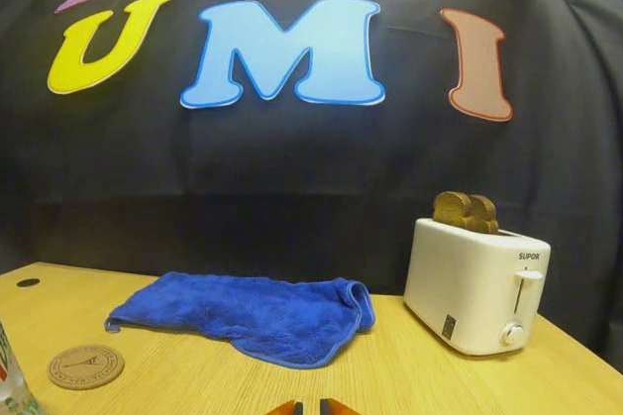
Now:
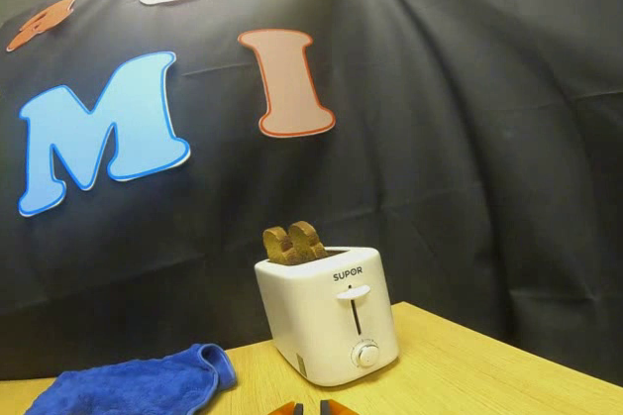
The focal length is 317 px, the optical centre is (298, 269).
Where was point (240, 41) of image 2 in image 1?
[442, 14]
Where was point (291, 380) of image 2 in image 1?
[425, 340]
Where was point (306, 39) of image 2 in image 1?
[499, 33]
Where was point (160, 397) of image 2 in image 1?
[296, 324]
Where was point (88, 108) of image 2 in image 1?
[282, 27]
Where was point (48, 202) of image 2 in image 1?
[217, 100]
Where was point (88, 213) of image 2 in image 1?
[261, 122]
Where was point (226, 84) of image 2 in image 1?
[424, 48]
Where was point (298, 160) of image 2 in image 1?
[471, 139]
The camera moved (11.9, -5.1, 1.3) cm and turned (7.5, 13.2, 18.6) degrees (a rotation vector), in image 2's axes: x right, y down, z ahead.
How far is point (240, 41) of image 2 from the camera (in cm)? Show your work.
Same point in image 1: (442, 14)
Lens distortion: too large to triangulate
Depth ≈ 50.5 cm
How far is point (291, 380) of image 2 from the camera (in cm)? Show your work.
Same point in image 1: (425, 340)
Lens distortion: too large to triangulate
Depth ≈ 38.4 cm
